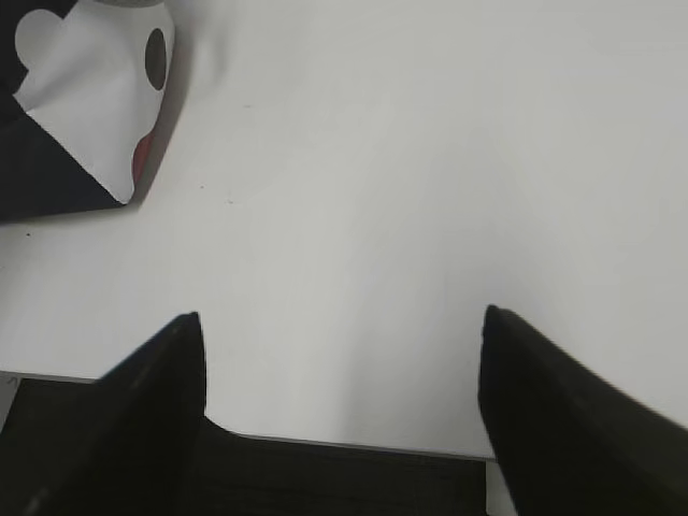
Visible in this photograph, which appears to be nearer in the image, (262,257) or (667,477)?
(667,477)

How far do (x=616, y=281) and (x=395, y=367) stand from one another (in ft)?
0.514

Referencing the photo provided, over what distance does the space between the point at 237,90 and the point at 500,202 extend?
245mm

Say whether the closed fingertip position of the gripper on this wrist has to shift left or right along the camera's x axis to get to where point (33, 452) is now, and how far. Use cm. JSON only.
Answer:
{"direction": "left", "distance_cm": 4.0}

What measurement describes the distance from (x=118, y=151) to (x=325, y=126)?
0.519 ft

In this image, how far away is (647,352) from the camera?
325mm

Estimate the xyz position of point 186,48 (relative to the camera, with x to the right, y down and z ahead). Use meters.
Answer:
(-0.148, -0.176, 0.493)

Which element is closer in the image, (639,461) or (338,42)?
(639,461)

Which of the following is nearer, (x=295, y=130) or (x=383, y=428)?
(x=383, y=428)

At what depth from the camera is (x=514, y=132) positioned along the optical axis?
41.4cm

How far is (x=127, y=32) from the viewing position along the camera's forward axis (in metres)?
0.376

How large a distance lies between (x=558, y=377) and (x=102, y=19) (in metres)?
0.375

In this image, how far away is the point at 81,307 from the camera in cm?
37.0

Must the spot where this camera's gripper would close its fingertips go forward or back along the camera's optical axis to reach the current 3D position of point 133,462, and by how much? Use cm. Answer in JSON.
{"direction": "back", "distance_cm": 3.8}

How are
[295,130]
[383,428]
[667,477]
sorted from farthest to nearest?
[295,130] > [383,428] > [667,477]

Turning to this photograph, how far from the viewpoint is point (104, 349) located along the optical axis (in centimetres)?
35.4

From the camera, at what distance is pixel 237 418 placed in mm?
325

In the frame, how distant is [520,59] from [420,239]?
0.194m

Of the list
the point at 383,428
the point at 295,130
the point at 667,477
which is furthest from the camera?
the point at 295,130

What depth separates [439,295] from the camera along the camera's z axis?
354mm

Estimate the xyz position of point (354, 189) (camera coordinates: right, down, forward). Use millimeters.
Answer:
(6, -37, 401)

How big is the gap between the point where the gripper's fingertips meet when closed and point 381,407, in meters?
0.216

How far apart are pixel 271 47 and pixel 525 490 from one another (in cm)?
45.7

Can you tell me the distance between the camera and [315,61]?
472 mm

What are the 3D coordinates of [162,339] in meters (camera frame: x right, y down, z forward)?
(-0.036, 0.020, 0.103)

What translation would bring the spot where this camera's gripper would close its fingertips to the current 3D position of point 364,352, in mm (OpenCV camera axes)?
(13, 48, 218)

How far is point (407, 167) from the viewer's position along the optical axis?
0.407 meters
